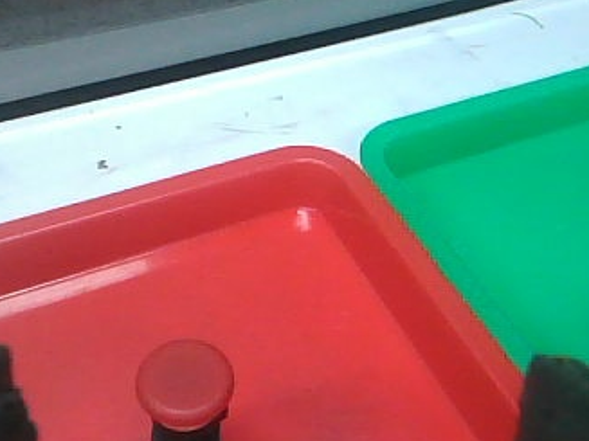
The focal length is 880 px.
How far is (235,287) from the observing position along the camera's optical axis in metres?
0.47

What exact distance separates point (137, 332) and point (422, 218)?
163mm

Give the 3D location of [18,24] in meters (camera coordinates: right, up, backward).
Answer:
(-0.160, 0.114, -0.510)

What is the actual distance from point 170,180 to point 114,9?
12.2 cm

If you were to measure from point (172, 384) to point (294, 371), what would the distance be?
4.36 inches

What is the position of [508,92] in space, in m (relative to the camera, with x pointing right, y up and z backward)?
(0.136, 0.081, -0.564)

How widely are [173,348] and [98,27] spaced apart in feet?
0.86

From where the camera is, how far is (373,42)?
646mm

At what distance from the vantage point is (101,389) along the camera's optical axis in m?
0.42

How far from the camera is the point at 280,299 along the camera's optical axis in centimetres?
46.9

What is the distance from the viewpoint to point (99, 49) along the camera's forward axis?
56.0cm

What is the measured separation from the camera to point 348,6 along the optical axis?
2.065ft

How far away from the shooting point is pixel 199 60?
0.61m

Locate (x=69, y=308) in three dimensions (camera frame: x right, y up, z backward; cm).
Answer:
(-11.6, -4.5, -45.5)

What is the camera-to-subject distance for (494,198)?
53.5 cm

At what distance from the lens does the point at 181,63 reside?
0.60 meters

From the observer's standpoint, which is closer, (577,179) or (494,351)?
(494,351)

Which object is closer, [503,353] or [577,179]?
[503,353]

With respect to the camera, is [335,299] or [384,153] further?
[384,153]

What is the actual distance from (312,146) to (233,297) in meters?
0.10

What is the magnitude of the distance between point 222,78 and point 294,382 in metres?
0.25

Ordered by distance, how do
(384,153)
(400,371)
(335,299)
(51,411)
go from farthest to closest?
1. (384,153)
2. (335,299)
3. (400,371)
4. (51,411)

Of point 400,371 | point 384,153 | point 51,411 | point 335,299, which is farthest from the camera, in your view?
point 384,153
